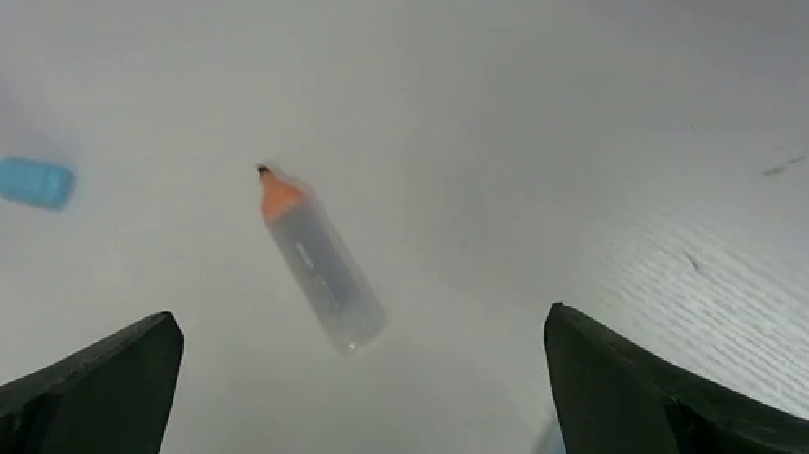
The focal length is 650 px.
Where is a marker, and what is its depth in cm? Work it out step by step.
Location: (350, 314)
Endpoints: (267, 166), (365, 342)
Apparent size = √((365 − 267)² + (342 − 166)²) = 201 px
True size ≈ 10.0 cm
Depth = focal length × true size / apparent size = 650 × 10.0 / 201 = 32.3 cm
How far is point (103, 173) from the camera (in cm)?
34.9
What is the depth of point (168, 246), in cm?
33.2
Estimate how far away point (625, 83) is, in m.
0.29
